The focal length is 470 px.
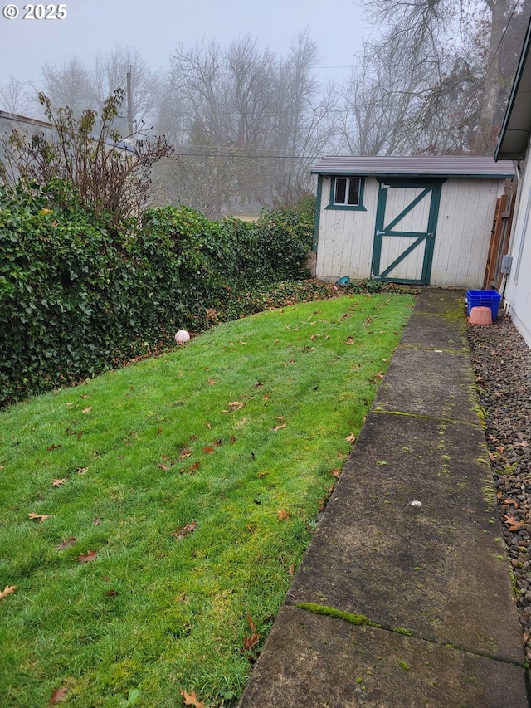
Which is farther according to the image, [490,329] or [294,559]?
[490,329]

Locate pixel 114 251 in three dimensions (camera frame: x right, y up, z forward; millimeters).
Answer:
(-2027, 1366, 6273)

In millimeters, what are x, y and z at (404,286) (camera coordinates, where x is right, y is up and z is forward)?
(3120, 1509, 10523)

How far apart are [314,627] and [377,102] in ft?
85.5

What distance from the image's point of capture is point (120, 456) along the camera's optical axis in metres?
3.55

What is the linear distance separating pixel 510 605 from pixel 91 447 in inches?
118

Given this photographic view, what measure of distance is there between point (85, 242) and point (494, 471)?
16.6 feet

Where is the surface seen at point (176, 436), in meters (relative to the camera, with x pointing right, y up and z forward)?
(-0.72, -0.67, 3.81)

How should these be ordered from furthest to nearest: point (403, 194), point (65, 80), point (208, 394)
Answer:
point (65, 80), point (403, 194), point (208, 394)

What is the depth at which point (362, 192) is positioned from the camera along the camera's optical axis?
10523 mm

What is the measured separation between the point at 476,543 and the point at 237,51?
34.0 m

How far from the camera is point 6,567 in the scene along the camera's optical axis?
241 cm

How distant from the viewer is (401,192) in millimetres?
10273

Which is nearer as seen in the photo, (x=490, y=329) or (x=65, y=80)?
(x=490, y=329)

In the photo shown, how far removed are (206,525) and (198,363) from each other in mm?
3191

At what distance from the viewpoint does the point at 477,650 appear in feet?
5.76

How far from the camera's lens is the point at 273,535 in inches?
98.8

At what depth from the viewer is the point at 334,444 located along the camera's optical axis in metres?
3.46

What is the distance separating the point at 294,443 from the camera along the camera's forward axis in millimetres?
3541

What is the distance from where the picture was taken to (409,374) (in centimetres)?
475

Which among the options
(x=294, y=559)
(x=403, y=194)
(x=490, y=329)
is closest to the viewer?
(x=294, y=559)

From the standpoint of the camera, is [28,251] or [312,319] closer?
[28,251]

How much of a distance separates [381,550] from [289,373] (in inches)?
114
